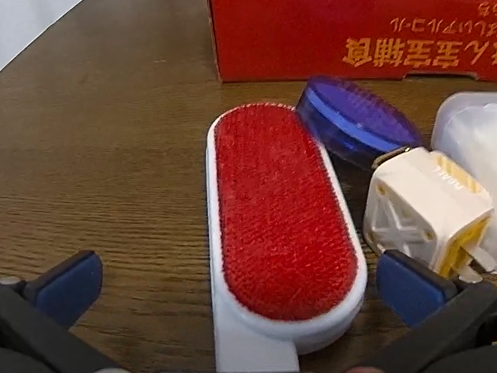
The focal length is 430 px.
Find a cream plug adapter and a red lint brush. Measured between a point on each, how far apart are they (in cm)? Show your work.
Cream plug adapter: pixel (422, 213), depth ~ 14.2 cm
Red lint brush: pixel (280, 219), depth ~ 16.0 cm
Gap across the image ~ 4.9 cm
Depth gap = 16.0 - 14.2 = 1.8 cm
Distance = sqrt(gap across the image**2 + depth gap**2) = sqrt(4.9**2 + 1.8**2) = 5.2 cm
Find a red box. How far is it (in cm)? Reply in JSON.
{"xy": [411, 39], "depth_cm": 27.3}
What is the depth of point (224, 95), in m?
0.30
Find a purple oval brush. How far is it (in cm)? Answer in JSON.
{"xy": [356, 125], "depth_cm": 19.0}
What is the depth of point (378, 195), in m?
0.16
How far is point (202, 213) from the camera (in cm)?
20.8
